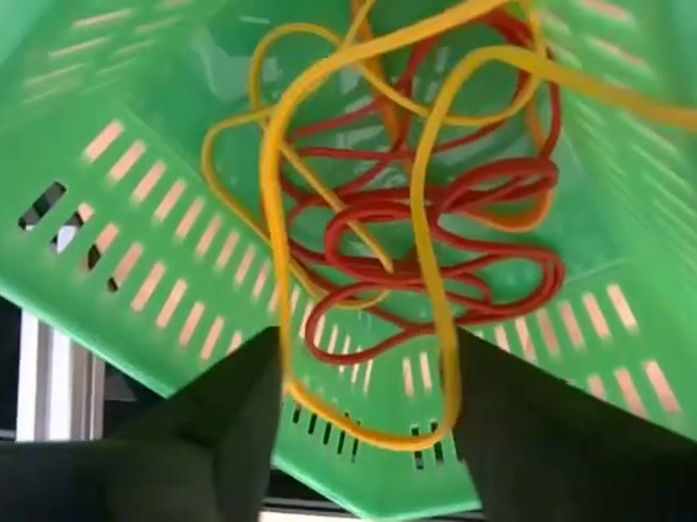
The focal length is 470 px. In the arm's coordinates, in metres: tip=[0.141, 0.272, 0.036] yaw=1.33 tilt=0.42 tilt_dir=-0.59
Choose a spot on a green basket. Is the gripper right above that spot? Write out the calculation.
Green basket: at (55, 58)
Going straight down, the gripper lands at: (382, 242)
Offset right in the picture ≈ -0.057 m
Offset up in the picture ≈ 0.060 m
Picture right, in the arm's axes = (cos(yaw), sin(yaw)) = (cos(1.33), sin(1.33)) = (0.238, 0.971)
Picture up, in the arm's axes = (-sin(yaw), cos(yaw)) = (-0.971, 0.238)
Move = offset right · picture right + offset up · picture up = -0.057 · (0.238, 0.971) + 0.060 · (-0.971, 0.238) = (-0.072, -0.041) m
Target = tip + move = (0.141, 0.272) + (-0.072, -0.041) = (0.069, 0.231) m
Length of the move = √((-0.072)² + (-0.041)²) = 0.083 m
Lined up (within 0.02 m)? 0.083 ≥ 0.02, so no
